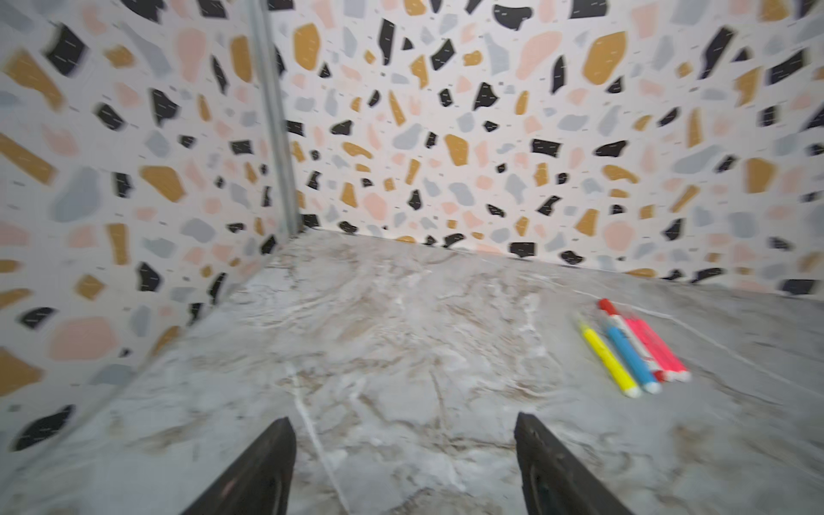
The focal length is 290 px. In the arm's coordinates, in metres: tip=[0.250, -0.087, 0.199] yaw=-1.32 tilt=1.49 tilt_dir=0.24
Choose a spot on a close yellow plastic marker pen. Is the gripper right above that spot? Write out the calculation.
Close yellow plastic marker pen: pixel (628, 385)
Where the gripper would land: below the picture
Offset right in the picture ≈ 0.281 m
Offset up in the picture ≈ 0.170 m
Picture right, in the arm's axes = (cos(yaw), sin(yaw)) = (cos(-1.32), sin(-1.32)) = (0.248, -0.969)
Picture up, in the arm's axes = (-sin(yaw), cos(yaw)) = (0.969, 0.248)
Move = offset right × picture right + offset up × picture up = 0.281 × (0.248, -0.969) + 0.170 × (0.969, 0.248) = (0.234, -0.230) m
Goal = tip + move = (0.250, -0.087) + (0.234, -0.230) = (0.484, -0.317) m
Distance to move = √(0.234² + (-0.230)²) = 0.328 m
Lined up (within 0.02 m)? 0.328 ≥ 0.02, so no
